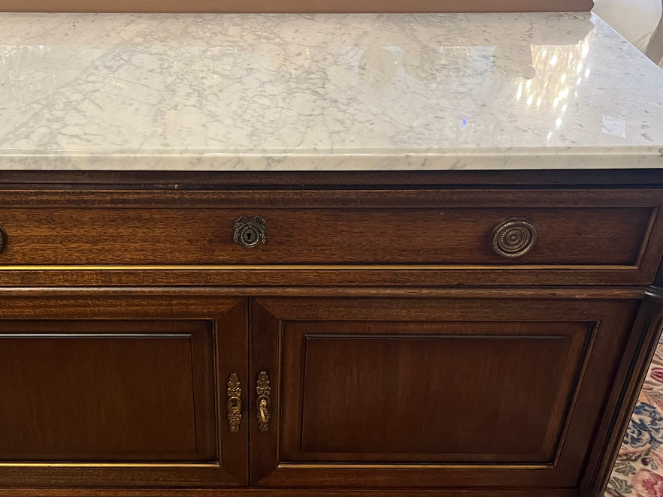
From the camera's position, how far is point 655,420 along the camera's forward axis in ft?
5.56

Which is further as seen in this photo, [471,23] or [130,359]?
[471,23]

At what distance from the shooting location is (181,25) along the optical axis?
3.77ft

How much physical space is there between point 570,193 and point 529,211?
50mm

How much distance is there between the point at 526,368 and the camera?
3.50 ft

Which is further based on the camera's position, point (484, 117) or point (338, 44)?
point (338, 44)

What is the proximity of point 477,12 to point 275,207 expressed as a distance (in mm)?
562

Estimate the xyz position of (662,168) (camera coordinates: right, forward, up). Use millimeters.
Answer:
(380, 906, 92)

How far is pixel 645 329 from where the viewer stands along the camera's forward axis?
102 cm

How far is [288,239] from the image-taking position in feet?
3.01

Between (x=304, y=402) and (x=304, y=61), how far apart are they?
486 mm

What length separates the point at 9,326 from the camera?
3.13 feet

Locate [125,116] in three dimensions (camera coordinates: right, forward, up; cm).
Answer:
(-25, 88, 16)

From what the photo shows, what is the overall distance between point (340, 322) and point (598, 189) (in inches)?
14.0

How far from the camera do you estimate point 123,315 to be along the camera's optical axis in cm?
95

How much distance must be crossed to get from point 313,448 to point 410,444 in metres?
0.15

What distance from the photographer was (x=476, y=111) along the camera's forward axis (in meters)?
0.93

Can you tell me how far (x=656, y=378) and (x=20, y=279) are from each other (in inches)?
58.2

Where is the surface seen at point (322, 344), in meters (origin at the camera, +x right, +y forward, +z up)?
(-0.01, 1.02, -0.13)

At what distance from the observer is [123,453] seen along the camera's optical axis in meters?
1.09

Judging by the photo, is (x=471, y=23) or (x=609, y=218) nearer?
(x=609, y=218)
